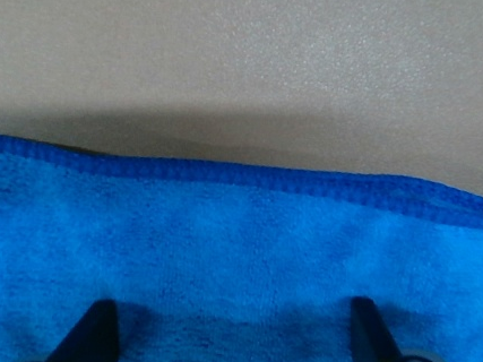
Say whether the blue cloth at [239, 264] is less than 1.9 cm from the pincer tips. no
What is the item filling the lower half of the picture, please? A blue cloth
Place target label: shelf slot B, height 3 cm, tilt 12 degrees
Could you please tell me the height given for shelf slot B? The height given for shelf slot B is 3 cm.
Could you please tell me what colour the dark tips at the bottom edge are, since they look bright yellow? They are black, not yellow.
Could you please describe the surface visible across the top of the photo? A plain, beige-grey surface
